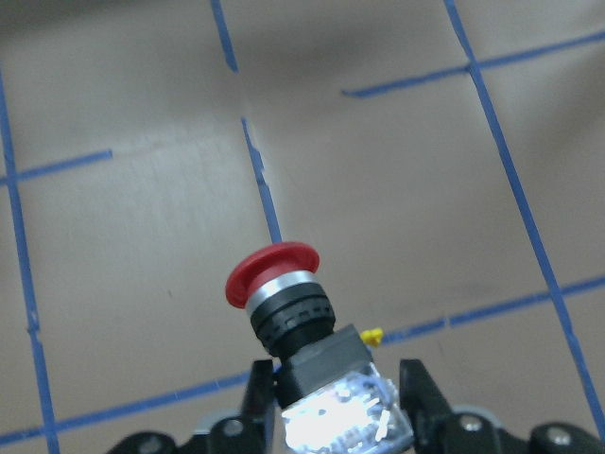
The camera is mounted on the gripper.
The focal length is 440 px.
The estimated depth of the spot at pixel (373, 271) from the camera is 414 millimeters.
The estimated depth of the spot at pixel (321, 425) from the camera is 119 millimeters.
A string stretched from the spot at pixel (321, 425) to the spot at pixel (373, 271) would measure 301 millimeters.
The Euclidean distance from the spot at pixel (481, 66) to the spot at pixel (198, 277) measures 354 millimeters.
The camera depth at the spot at pixel (362, 66) is 451 millimeters.
